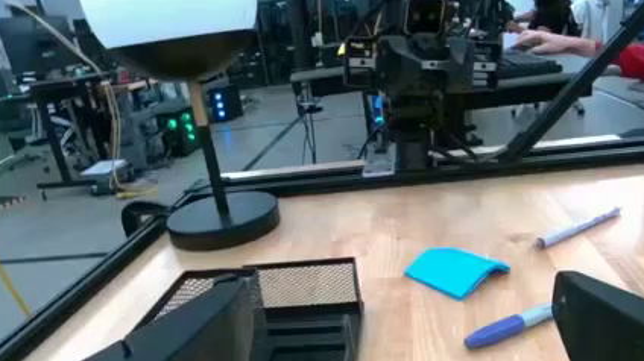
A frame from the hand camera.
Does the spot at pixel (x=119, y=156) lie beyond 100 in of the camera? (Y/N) Y
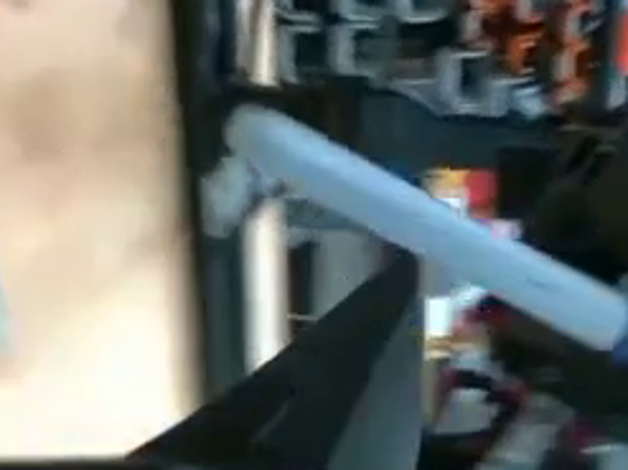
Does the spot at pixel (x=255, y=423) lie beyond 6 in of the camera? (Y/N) N
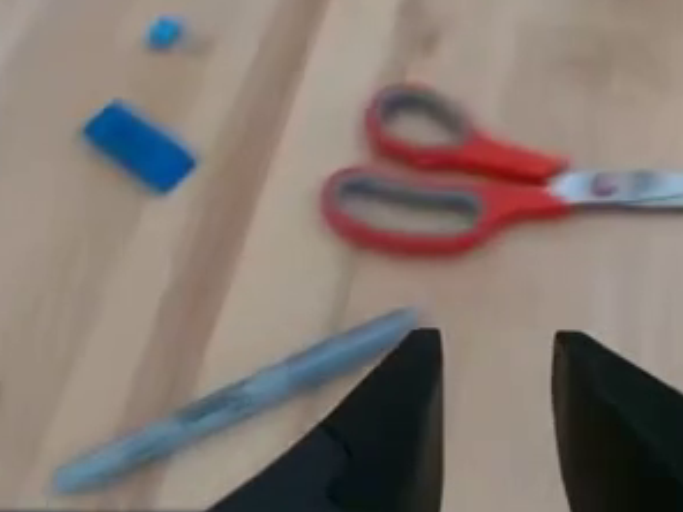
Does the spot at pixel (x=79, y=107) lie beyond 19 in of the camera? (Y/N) N
